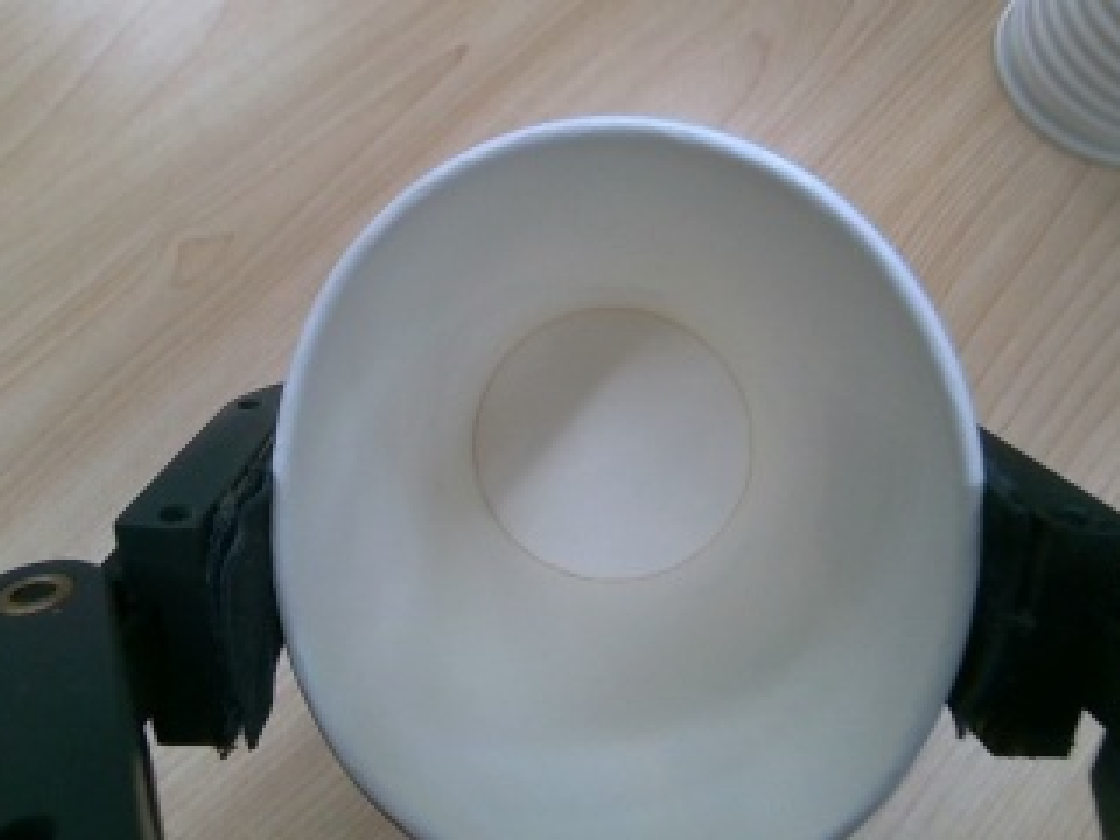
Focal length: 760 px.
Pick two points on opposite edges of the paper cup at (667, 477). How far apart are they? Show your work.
Real size ≈ 7.2 cm
Edge pixels: (277, 482), (977, 474)
Apparent size = √((977 - 277)² + (482 - 474)²) = 700 px
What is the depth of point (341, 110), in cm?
22.4
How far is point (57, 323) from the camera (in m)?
0.203
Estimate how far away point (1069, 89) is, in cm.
22.0
